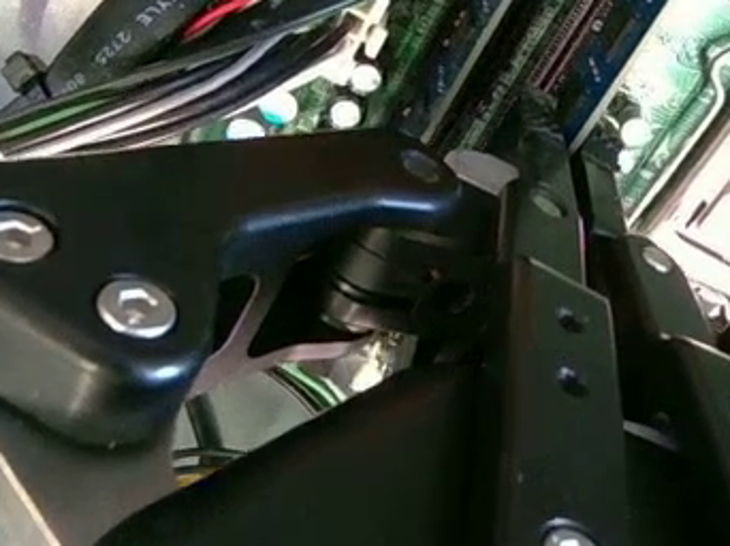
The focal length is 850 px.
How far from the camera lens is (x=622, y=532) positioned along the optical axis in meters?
0.069

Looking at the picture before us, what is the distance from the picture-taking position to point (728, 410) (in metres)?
0.087

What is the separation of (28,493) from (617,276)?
8.2 centimetres

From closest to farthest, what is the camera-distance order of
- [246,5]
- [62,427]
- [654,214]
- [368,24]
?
[62,427], [246,5], [368,24], [654,214]

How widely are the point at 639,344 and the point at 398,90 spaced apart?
81 millimetres

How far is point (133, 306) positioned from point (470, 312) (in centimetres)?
4.5

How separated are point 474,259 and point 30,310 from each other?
59 millimetres

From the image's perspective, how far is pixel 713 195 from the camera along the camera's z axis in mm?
175

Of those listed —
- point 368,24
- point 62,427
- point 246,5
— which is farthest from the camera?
point 368,24

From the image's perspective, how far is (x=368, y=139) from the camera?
0.114 metres

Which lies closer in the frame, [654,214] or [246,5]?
[246,5]

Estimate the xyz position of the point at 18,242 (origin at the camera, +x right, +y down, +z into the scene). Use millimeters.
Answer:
(-29, -3, 76)

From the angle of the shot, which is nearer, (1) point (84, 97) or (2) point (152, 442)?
(2) point (152, 442)

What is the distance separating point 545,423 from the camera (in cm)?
7.7

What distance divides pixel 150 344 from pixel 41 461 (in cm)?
1.2

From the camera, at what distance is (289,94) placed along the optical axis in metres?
0.167

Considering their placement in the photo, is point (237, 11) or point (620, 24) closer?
point (237, 11)

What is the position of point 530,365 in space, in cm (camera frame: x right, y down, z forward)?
(1.6, 0.9, 8.3)

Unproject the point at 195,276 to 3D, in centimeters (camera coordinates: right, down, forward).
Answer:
(-1.5, 0.0, 8.0)

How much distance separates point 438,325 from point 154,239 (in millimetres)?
39

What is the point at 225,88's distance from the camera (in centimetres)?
12.1

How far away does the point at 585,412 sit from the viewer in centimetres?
8.0

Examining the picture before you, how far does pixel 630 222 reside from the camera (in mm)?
181
